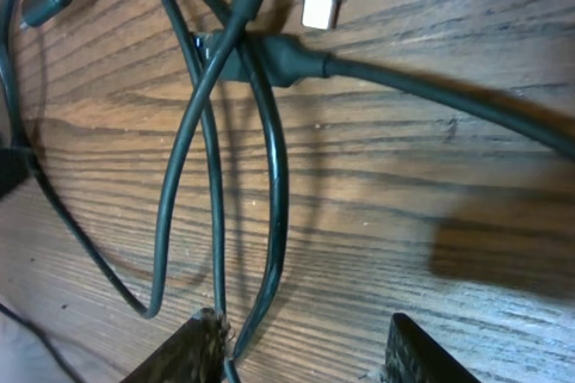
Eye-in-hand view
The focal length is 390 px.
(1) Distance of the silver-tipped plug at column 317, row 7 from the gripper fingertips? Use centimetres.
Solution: ~8.1 centimetres
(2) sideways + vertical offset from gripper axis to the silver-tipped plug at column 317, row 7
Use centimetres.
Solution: 0.2 centimetres to the right and 7.2 centimetres up
